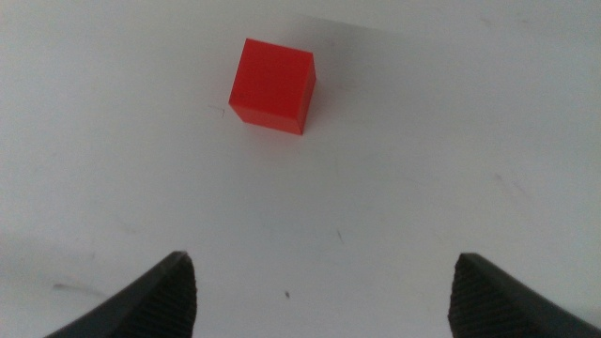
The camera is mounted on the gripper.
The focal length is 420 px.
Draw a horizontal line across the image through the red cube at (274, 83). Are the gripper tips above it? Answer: no
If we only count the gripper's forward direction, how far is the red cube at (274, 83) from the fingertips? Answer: 0.200 meters
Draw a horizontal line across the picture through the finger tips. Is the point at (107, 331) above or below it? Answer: below
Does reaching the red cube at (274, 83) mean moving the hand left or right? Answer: left
